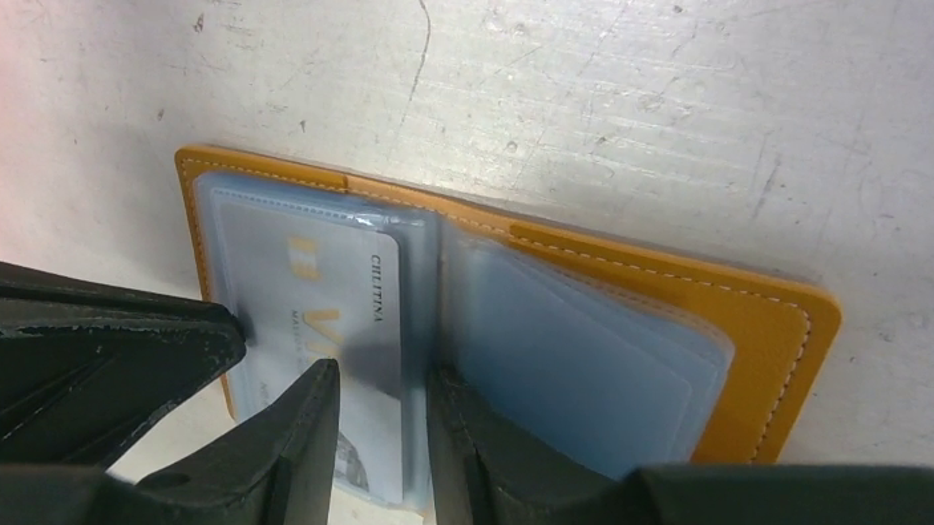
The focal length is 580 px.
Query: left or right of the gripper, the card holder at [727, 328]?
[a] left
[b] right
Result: [b]
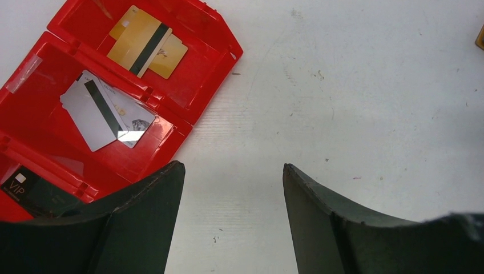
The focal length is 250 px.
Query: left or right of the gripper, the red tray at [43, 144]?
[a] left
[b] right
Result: [a]
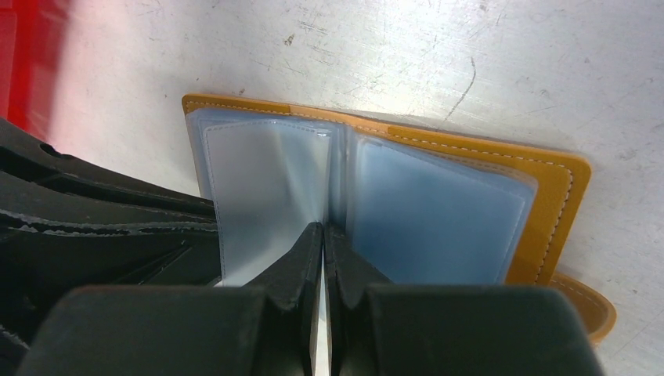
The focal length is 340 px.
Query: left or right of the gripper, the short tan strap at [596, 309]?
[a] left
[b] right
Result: [b]
